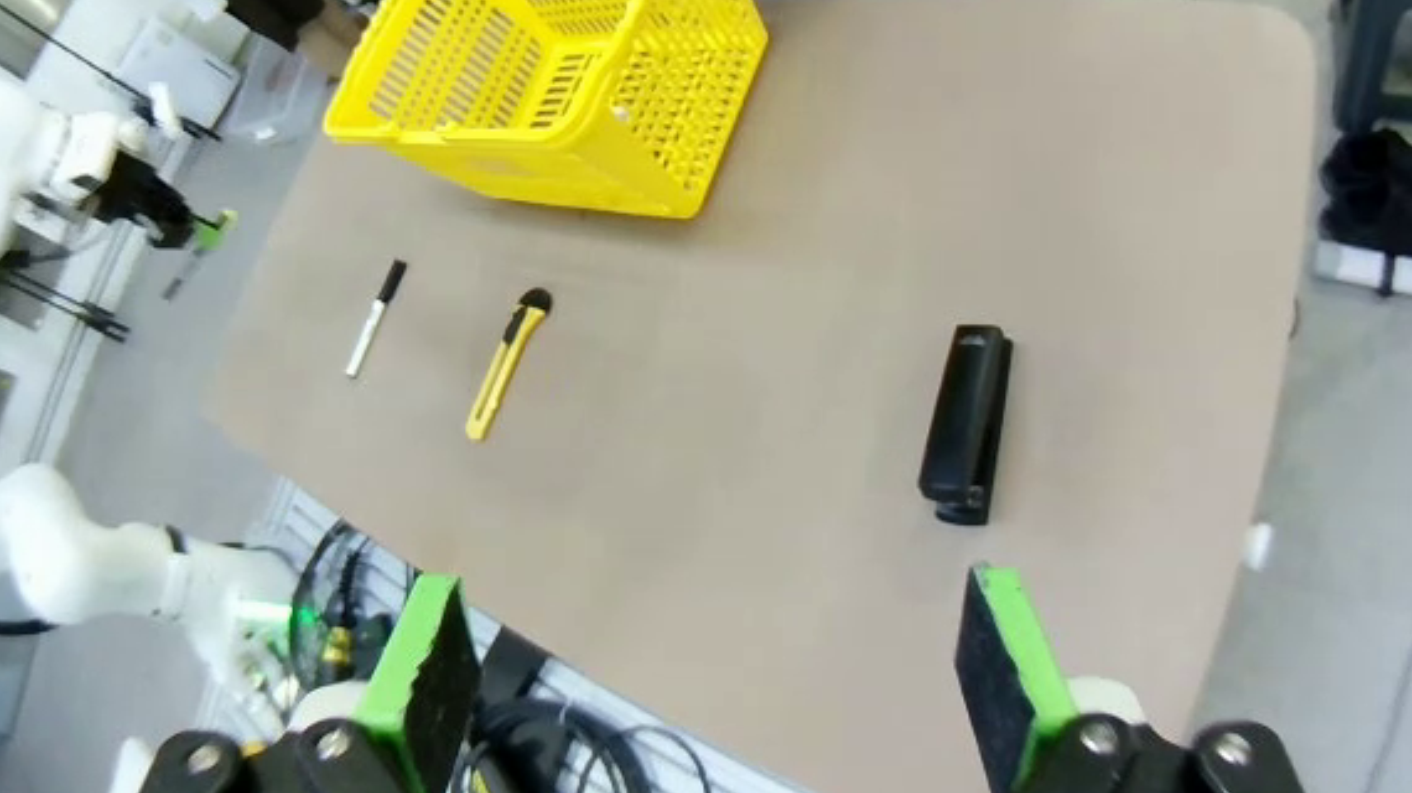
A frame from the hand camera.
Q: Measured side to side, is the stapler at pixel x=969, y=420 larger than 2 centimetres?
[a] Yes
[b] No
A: a
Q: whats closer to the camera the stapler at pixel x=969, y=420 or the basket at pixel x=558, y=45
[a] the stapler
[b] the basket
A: a
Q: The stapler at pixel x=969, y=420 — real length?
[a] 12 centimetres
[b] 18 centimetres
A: a
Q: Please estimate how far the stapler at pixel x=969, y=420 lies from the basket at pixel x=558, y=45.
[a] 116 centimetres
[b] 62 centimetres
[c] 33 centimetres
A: b
